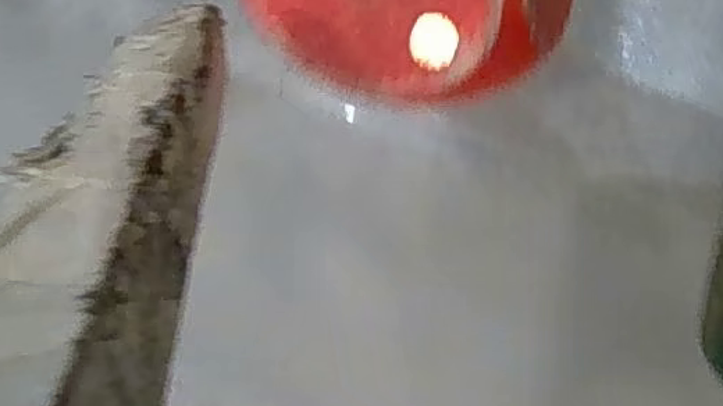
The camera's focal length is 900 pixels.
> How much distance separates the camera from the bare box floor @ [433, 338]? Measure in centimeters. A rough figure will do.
27 cm
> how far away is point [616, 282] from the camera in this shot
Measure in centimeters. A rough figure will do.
23 cm
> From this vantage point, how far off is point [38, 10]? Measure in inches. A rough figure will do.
10 in
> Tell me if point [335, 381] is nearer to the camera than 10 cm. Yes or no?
no
